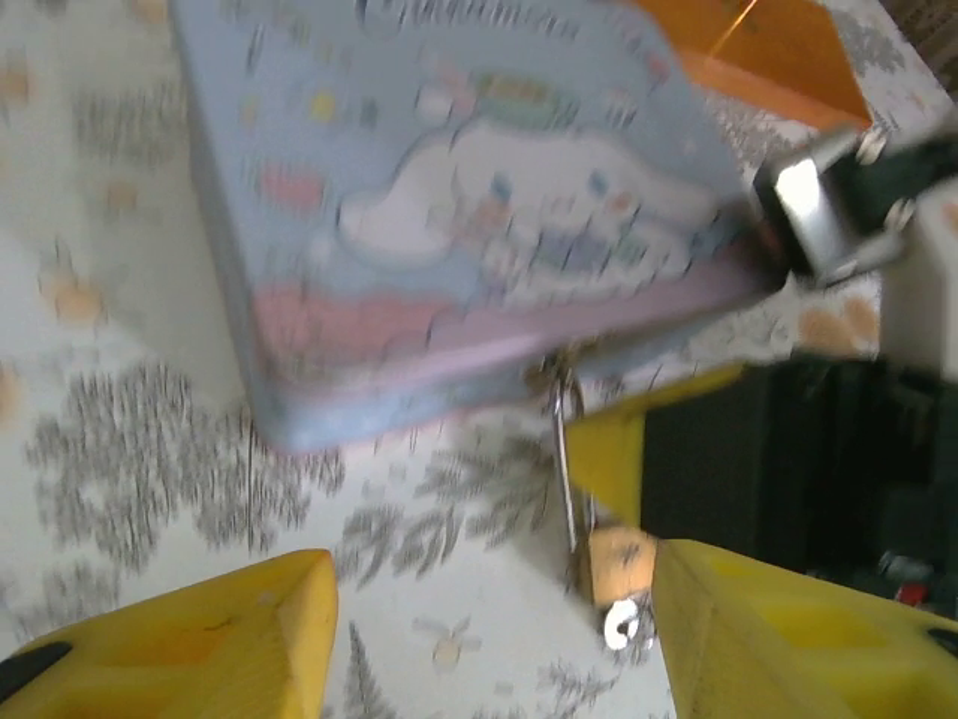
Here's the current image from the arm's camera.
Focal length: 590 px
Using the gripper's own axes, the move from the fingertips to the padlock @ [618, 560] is 4.3 centimetres to the right, 7.3 centimetres down and 7.6 centimetres forward.
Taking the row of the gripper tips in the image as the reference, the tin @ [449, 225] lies above it.
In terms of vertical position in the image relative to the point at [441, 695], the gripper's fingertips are further up.
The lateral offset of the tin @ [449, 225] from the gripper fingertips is 1.1 centimetres to the left.
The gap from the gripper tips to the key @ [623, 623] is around 13.1 centimetres.
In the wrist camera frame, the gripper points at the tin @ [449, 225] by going up.
